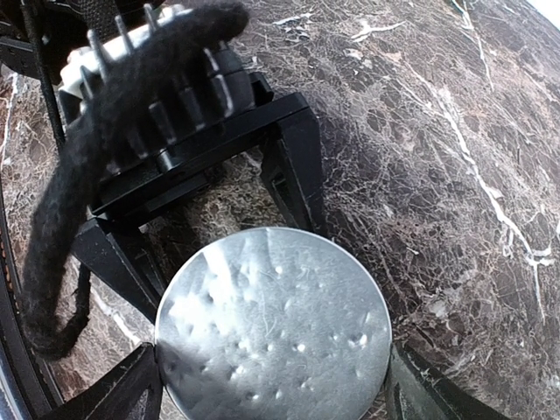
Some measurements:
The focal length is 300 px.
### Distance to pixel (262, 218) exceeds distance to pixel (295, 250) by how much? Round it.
Approx. 8 centimeters

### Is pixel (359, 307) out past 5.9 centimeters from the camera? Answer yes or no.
Yes

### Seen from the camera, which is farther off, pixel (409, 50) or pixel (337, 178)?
Pixel (409, 50)

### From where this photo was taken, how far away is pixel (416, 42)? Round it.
Approx. 22 centimeters

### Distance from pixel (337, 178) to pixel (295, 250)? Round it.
Approx. 10 centimeters

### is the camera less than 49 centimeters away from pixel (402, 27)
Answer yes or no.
Yes

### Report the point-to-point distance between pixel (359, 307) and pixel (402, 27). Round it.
Approx. 27 centimeters

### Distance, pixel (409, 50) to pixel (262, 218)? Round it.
Approx. 20 centimeters

